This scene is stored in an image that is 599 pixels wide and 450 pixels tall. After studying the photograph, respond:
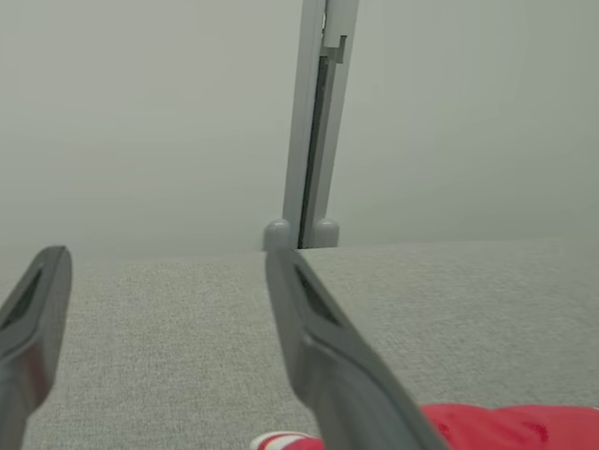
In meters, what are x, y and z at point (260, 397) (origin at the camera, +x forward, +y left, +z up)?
(0.260, 0.020, -0.091)

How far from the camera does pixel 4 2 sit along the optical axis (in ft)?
1.740

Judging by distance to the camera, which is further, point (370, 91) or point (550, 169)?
point (550, 169)

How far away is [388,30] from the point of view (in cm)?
69.3

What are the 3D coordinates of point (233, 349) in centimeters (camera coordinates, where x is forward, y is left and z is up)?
(29.3, 3.9, -7.5)

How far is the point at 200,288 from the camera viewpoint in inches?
14.18

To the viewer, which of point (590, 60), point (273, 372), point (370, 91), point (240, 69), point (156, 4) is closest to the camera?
point (273, 372)

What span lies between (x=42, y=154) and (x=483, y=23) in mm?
628

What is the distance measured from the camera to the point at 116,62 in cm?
60.3

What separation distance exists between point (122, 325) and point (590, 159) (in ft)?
2.680

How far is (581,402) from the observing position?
289 mm

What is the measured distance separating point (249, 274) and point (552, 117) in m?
0.628

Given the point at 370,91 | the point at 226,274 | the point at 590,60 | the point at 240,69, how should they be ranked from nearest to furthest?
the point at 226,274 < the point at 240,69 < the point at 370,91 < the point at 590,60

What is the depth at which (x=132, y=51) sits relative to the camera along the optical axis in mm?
603

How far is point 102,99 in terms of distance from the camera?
617 millimetres

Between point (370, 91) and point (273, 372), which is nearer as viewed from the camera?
point (273, 372)

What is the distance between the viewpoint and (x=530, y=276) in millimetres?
426

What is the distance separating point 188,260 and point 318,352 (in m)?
0.332

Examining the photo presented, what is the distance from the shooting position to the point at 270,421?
0.246m

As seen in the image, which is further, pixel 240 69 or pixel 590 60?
pixel 590 60

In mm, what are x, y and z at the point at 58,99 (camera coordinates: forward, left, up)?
(598, 315, 169)

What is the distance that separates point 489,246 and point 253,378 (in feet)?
0.970

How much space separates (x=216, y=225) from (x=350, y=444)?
2.259 ft
